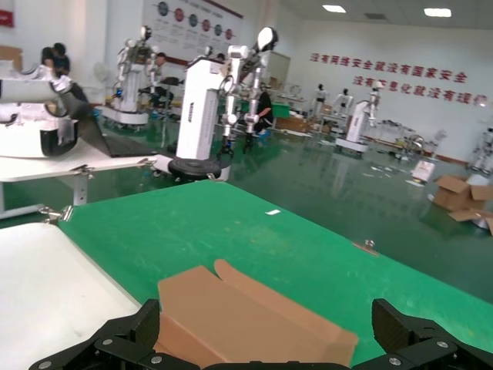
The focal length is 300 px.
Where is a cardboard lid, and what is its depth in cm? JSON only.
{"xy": [454, 184], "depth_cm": 306.7}
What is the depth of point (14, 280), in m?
0.52
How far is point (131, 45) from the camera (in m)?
4.95
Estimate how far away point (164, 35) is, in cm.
582.0
